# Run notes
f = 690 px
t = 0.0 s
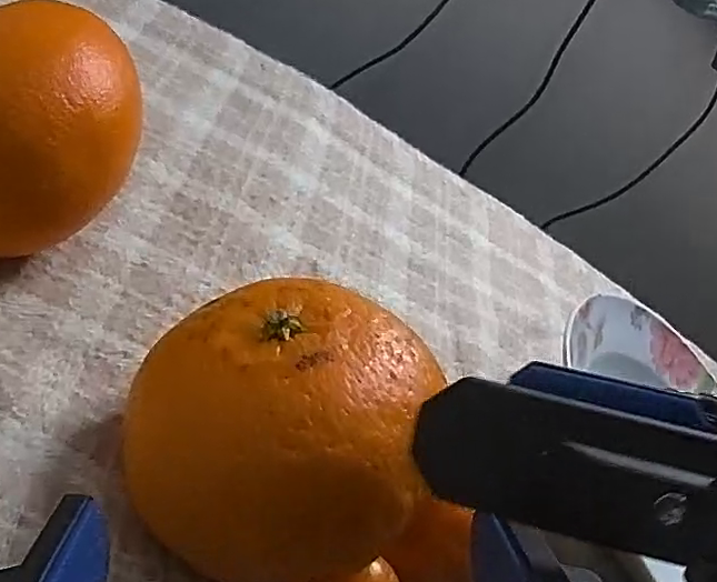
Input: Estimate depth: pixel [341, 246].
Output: 26.5 centimetres
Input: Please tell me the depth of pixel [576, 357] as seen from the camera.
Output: 26.5 centimetres
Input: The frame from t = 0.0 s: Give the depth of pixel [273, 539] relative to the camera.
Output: 12.4 centimetres
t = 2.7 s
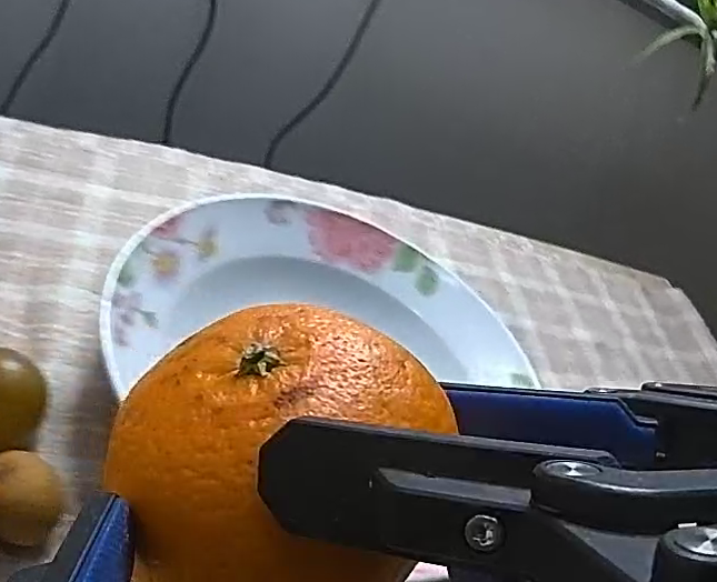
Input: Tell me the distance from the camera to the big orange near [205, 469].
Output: 11.0 centimetres
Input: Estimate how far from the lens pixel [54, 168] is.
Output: 30.2 centimetres
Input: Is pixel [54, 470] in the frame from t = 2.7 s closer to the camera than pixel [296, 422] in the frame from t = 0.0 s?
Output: Nope
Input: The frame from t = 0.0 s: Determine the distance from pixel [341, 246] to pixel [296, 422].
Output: 14.7 centimetres
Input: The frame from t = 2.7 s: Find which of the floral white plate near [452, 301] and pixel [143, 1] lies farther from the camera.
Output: Pixel [143, 1]
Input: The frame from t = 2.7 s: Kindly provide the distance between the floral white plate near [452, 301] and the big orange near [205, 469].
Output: 21.5 centimetres
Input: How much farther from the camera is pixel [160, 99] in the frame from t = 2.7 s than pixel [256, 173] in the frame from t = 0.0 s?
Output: 21.3 centimetres
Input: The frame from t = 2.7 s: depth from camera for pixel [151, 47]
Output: 44.2 centimetres
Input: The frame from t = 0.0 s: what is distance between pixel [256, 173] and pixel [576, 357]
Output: 14.5 centimetres
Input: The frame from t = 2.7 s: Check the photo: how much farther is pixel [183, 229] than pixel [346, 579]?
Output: 15.1 centimetres
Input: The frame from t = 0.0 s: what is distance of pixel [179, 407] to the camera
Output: 12.7 centimetres
